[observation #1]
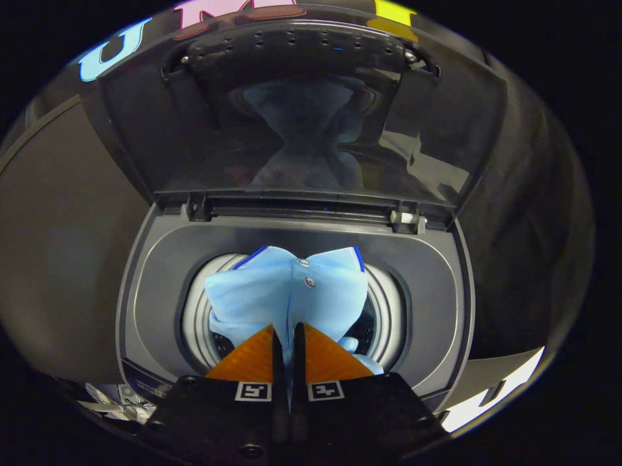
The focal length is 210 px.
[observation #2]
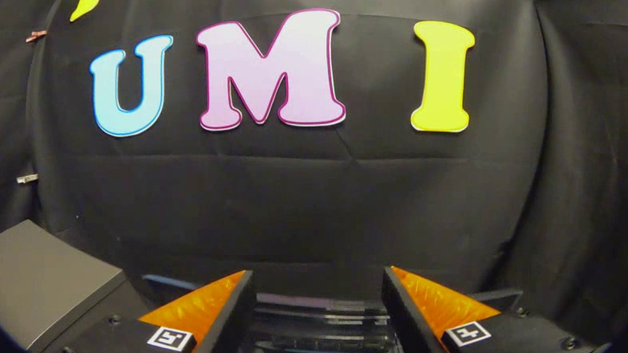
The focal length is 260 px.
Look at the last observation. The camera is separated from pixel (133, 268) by 30.7 inches.
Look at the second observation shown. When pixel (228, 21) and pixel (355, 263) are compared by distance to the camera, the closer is pixel (228, 21).
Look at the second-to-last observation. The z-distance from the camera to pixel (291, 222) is 10.0 inches.
